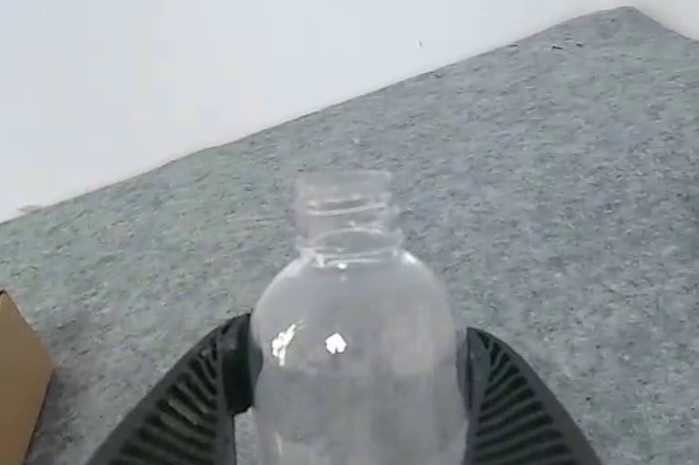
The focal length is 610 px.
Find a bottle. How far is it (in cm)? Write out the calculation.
Location: (360, 410)
Endpoints: (256, 357), (465, 353)
Span in the image = √((465 - 256)² + (357 - 353)²) = 209 px
Actual span ≈ 4.0 cm
Depth = focal length · actual span / span in the image = 610 · 4.0 / 209 = 11.7 cm
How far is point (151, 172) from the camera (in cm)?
44.3
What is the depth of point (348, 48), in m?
0.473
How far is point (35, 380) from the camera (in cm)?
28.3
